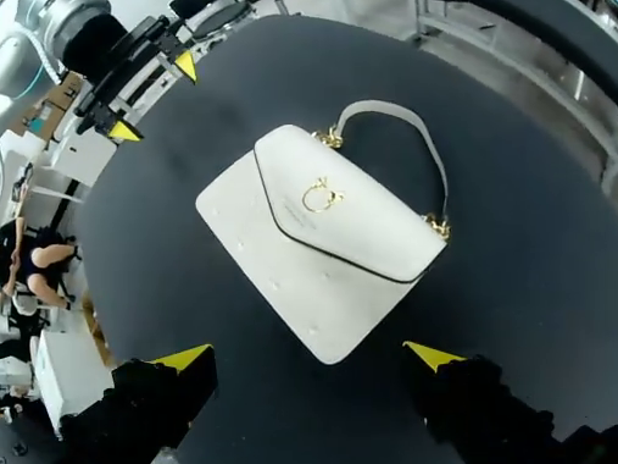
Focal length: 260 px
A string stretched from the point at column 263, row 416 to the bag seen at column 317, row 236 would measure 0.197 meters.
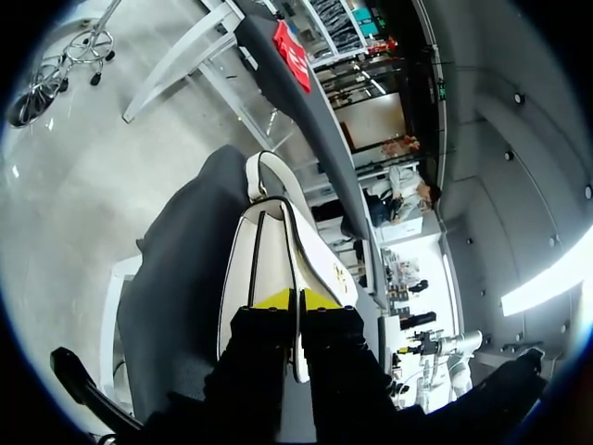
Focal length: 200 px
A string stretched from the point at column 220, row 90 to the strap seen at column 254, row 175 would measure 1.377 meters.
